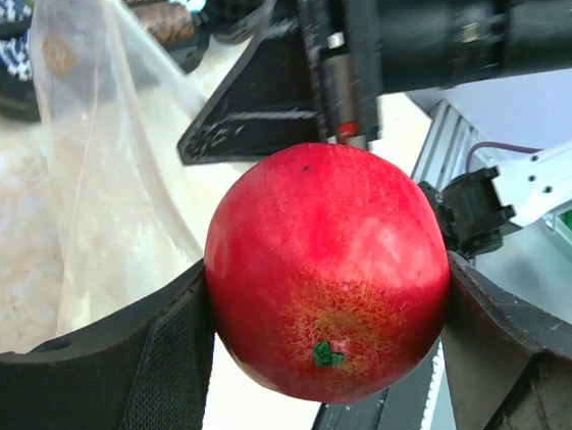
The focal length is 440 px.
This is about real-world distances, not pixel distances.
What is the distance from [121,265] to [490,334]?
1.128 feet

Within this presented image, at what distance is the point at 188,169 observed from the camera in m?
0.461

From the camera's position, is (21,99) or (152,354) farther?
(21,99)

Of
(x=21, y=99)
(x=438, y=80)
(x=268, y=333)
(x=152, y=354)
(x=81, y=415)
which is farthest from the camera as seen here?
(x=21, y=99)

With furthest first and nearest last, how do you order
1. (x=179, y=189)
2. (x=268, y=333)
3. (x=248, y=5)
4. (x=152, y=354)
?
(x=248, y=5), (x=179, y=189), (x=268, y=333), (x=152, y=354)

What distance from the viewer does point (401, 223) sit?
0.112 m

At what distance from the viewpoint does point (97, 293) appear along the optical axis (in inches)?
14.76

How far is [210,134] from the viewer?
22.4cm

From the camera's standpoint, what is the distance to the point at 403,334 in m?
0.109

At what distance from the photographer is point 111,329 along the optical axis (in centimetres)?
8.8

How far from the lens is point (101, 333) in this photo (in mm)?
85

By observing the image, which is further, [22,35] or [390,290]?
[22,35]

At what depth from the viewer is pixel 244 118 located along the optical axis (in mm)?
218

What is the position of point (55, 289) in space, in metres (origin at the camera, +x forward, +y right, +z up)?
(0.364, -0.179, -0.058)

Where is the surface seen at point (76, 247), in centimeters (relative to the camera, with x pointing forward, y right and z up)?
(37.6, -16.8, -2.6)

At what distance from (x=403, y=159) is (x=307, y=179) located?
55.7cm

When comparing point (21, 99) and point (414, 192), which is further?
point (21, 99)

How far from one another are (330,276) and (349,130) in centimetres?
10.4

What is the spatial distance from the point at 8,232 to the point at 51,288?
5.5 centimetres

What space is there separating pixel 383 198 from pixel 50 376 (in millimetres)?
82

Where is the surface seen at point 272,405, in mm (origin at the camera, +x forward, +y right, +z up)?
(409, -11, -174)

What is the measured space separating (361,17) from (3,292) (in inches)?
12.85

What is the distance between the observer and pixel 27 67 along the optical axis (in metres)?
0.372
